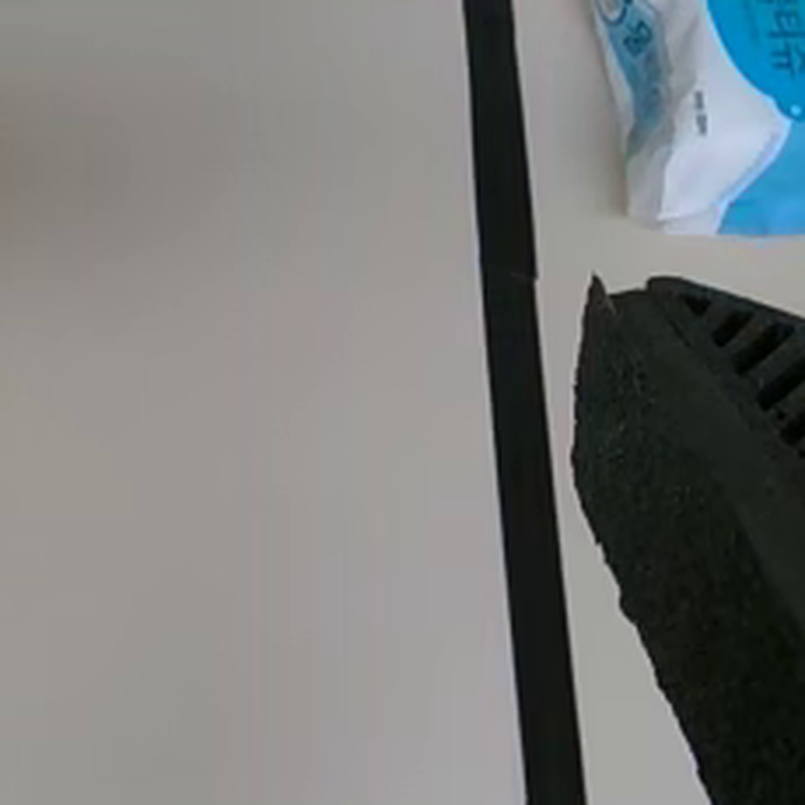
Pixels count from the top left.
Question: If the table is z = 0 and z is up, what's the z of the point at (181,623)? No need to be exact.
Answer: 0 cm.

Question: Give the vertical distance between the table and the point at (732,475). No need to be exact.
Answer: 35 cm.

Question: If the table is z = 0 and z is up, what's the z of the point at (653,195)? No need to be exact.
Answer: 3 cm.

